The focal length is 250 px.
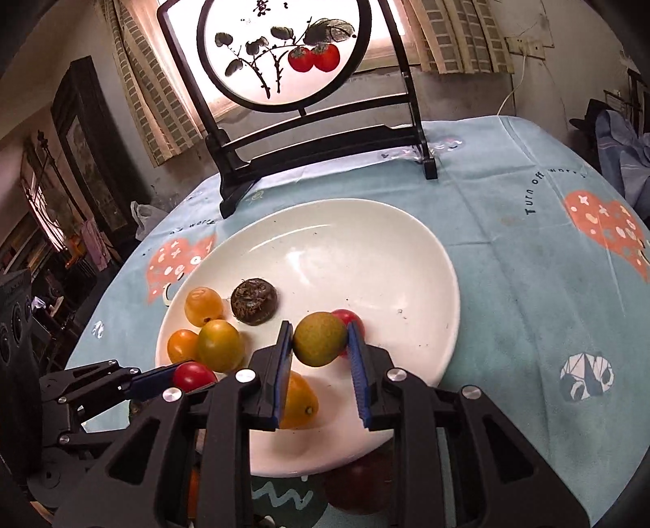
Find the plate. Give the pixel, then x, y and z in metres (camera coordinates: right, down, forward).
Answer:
[358,252], at (0.033, -0.012, 0.230)

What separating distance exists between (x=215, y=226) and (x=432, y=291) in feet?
1.132

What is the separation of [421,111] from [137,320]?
105.6 cm

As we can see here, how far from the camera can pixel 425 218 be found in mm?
251

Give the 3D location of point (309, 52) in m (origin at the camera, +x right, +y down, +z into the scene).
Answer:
(-0.017, -0.303, 0.260)

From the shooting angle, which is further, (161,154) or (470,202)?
(161,154)

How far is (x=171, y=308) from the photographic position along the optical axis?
21.9cm

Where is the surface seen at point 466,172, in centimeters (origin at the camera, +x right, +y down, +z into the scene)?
(19.4, -12.5, 27.8)

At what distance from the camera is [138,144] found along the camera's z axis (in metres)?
1.078

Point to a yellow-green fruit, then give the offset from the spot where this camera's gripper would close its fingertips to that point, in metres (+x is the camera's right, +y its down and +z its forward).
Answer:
[319,341], offset (-0.002, -0.002, -0.020)

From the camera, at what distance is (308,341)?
11.1 cm

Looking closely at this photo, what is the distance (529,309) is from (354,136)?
1.119 feet

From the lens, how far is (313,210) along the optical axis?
272 mm

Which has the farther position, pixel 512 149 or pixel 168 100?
pixel 168 100

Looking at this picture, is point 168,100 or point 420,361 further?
point 168,100

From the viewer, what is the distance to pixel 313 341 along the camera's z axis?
0.110 m

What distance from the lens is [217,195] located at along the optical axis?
1.706 ft

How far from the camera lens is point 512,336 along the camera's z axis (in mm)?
127

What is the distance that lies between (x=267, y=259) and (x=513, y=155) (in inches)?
14.92
